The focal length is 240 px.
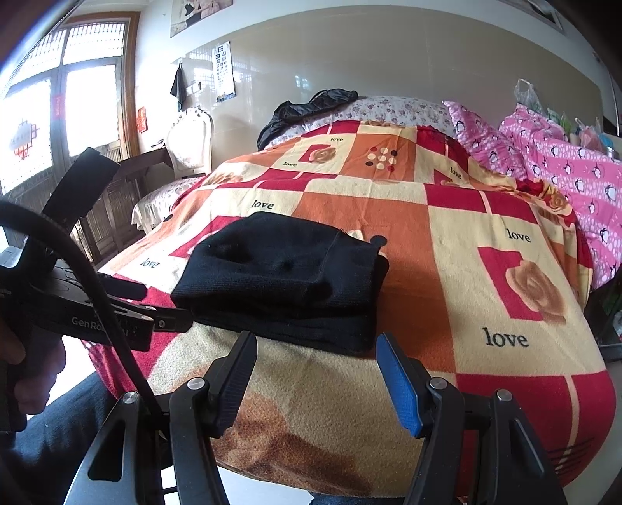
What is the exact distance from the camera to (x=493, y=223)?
1.127ft

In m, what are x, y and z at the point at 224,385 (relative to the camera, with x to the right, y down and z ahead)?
(-0.031, 0.040, 0.075)

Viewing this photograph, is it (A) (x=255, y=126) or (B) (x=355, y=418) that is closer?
(B) (x=355, y=418)

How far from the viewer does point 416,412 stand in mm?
64

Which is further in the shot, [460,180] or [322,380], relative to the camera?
[460,180]

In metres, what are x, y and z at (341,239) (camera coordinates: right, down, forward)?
(0.032, -0.037, 0.259)

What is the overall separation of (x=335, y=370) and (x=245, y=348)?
10.6cm

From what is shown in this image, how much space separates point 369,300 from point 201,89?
2206 mm

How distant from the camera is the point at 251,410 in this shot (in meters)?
0.159

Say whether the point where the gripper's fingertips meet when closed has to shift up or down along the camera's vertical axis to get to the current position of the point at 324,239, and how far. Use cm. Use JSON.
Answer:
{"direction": "up", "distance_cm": 7.4}

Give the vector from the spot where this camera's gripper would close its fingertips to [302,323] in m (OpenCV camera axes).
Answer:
(-0.009, 0.004, 0.064)

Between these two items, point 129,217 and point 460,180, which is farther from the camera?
point 129,217

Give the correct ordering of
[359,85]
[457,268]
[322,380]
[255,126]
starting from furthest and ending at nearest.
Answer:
[255,126], [359,85], [457,268], [322,380]

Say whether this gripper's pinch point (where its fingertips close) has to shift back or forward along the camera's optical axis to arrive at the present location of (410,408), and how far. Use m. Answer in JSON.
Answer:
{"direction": "back", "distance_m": 0.061}

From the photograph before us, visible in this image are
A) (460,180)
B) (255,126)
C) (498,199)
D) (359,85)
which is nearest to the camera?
(498,199)

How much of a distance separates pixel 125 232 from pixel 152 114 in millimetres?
1238

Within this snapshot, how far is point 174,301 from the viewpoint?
0.224 meters

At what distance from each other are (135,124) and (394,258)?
287.7 cm

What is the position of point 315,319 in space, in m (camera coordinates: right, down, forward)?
(0.003, 0.037, 0.191)

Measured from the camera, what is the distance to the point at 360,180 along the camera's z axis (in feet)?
1.589

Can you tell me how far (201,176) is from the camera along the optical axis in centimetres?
159.6

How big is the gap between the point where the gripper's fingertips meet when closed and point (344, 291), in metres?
0.065

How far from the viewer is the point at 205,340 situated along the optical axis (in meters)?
0.217

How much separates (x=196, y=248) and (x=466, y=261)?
35.8cm

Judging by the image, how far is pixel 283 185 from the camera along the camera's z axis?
1.707 ft

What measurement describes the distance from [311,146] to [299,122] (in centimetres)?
30.3

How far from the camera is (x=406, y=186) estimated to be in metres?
0.445
